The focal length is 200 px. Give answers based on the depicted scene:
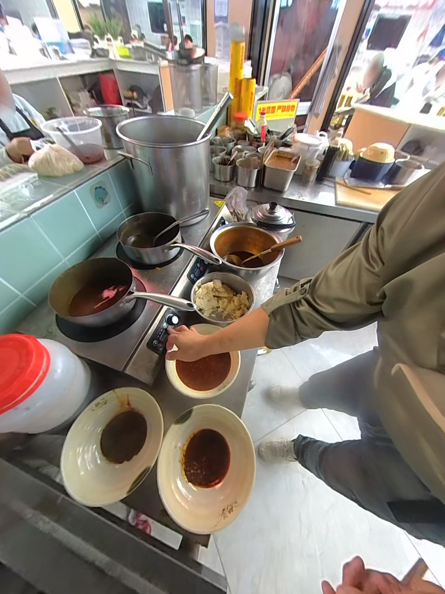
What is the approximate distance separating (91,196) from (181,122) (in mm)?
418

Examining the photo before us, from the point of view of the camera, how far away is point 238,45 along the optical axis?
101.7 cm

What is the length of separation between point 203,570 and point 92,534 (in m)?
0.210

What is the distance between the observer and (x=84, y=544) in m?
0.345

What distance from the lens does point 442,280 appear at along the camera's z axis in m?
0.172

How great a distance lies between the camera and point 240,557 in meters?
0.812

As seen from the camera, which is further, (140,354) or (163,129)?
(163,129)

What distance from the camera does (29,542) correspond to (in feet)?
1.151

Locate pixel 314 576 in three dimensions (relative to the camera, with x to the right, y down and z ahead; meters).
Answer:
(0.381, 1.157, 0.809)

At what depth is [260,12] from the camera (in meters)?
1.109

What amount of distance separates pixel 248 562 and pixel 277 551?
0.127 meters

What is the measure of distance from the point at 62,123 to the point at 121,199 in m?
0.274

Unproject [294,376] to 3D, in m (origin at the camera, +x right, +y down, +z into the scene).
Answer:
(0.445, 0.492, 1.209)

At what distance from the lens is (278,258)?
709 mm

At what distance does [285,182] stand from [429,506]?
4.168 ft

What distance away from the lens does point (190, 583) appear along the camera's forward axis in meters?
0.326

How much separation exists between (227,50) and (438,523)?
235.3 cm

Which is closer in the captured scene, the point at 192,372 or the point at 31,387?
the point at 31,387

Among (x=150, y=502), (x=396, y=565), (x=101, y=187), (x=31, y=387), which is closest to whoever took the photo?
(x=31, y=387)

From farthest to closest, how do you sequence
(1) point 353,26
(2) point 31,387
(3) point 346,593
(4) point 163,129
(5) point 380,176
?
(1) point 353,26, (5) point 380,176, (4) point 163,129, (2) point 31,387, (3) point 346,593

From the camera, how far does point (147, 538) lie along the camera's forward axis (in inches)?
14.23

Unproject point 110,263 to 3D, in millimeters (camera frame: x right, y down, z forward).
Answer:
(-325, -98, 569)
